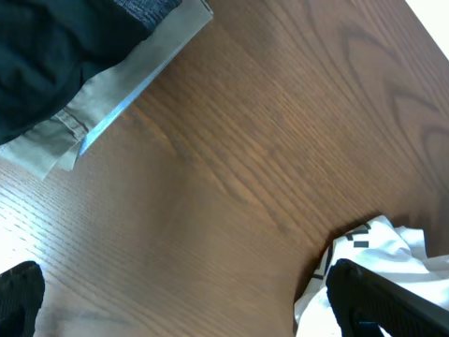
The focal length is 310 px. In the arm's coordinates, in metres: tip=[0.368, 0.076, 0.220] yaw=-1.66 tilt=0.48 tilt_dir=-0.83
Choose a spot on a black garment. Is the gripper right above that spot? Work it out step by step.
Black garment: at (8, 54)
Going straight down, the gripper lands at: (110, 178)
Error right in the picture ≈ -0.073 m
Error up in the picture ≈ 0.097 m
Picture right, in the arm's axes = (cos(yaw), sin(yaw)) = (cos(-1.66), sin(-1.66)) = (-0.089, -0.996)
Picture up, in the arm's axes = (-sin(yaw), cos(yaw)) = (0.996, -0.089)
Move = error right × picture right + error up × picture up = -0.073 × (-0.089, -0.996) + 0.097 × (0.996, -0.089) = (0.103, 0.064) m
New position = tip + move = (0.368, 0.076) + (0.103, 0.064) = (0.471, 0.140) m
Distance to move = √(0.103² + 0.064²) = 0.121 m
Lined up (within 0.02 m)? 0.121 ≥ 0.02, so no
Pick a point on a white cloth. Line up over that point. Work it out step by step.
White cloth: at (384, 248)
Going straight down, the gripper lands at: (110, 178)
Error right in the picture ≈ 0.358 m
Error up in the picture ≈ -0.105 m
Picture right, in the arm's axes = (cos(yaw), sin(yaw)) = (cos(-1.66), sin(-1.66)) = (-0.089, -0.996)
Picture up, in the arm's axes = (-sin(yaw), cos(yaw)) = (0.996, -0.089)
Move = error right × picture right + error up × picture up = 0.358 × (-0.089, -0.996) + (-0.105) × (0.996, -0.089) = (-0.136, -0.347) m
New position = tip + move = (0.368, 0.076) + (-0.136, -0.347) = (0.232, -0.271) m
Distance to move = √((-0.136)² + (-0.347)²) = 0.373 m
Lined up to begin with (within 0.02 m)? 0.373 ≥ 0.02, so no
